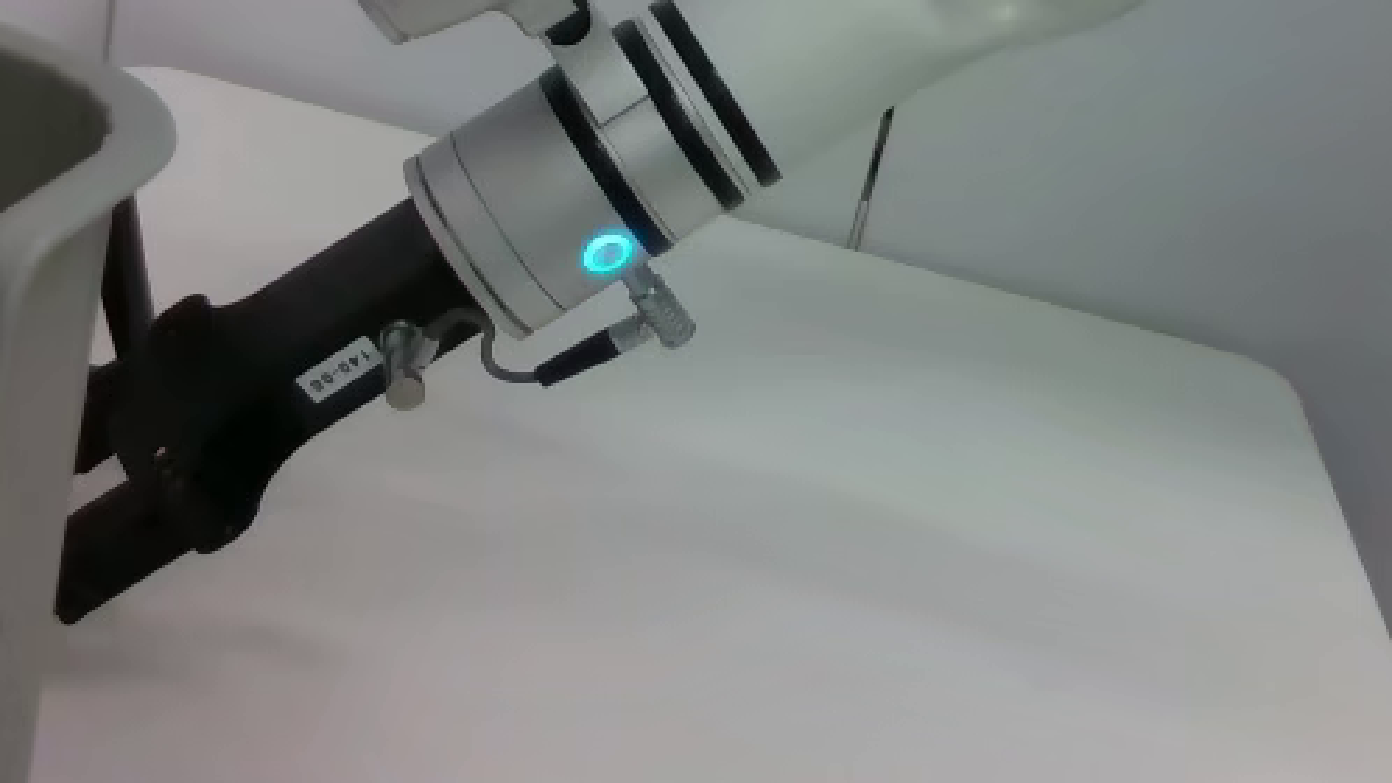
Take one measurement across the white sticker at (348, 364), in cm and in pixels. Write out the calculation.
Physical size ≈ 1.9 cm
Opposite edges: (306, 391), (375, 348)
Size in the image = √((375 - 306)² + (391 - 348)²) = 81 px
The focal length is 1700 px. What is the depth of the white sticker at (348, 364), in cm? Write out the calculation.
Depth = focal length × physical size / size in the image = 1700 × 1.9 / 81 = 39.9 cm
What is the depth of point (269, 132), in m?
0.771
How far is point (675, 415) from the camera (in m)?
0.617
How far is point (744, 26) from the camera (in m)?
0.419
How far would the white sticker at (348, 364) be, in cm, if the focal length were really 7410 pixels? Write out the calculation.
Depth = focal length × physical size / size in the image = 7410 × 1.9 / 81 = 173.8 cm
